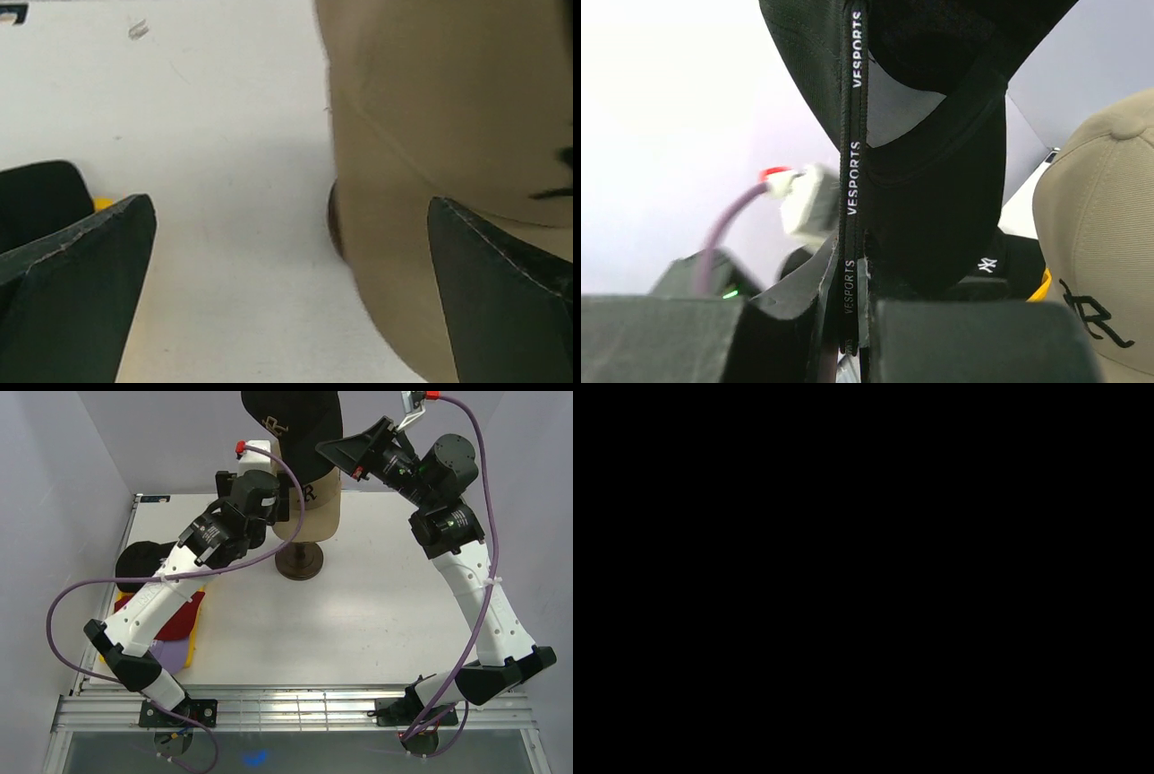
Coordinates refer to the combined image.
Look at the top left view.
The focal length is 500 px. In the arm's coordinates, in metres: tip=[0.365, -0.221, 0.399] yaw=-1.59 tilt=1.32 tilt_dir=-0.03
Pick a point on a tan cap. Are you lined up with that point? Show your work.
Tan cap: at (446, 97)
Going straight down, the gripper lands at: (290, 331)
Error right in the image ≈ 0.050 m
Error up in the image ≈ 0.038 m
Image right, in the arm's axes = (cos(yaw), sin(yaw)) = (cos(-1.59), sin(-1.59)) = (-0.019, -1.000)
Image up, in the arm's axes = (-sin(yaw), cos(yaw)) = (1.000, -0.019)
Move = error right · image right + error up · image up = 0.050 · (-0.019, -1.000) + 0.038 · (1.000, -0.019) = (0.037, -0.051) m
Goal = tip + move = (0.365, -0.221) + (0.037, -0.051) = (0.402, -0.272) m
Length of the move = √(0.037² + (-0.051)²) = 0.063 m
Lined up (within 0.02 m)? 0.063 ≥ 0.02, so no
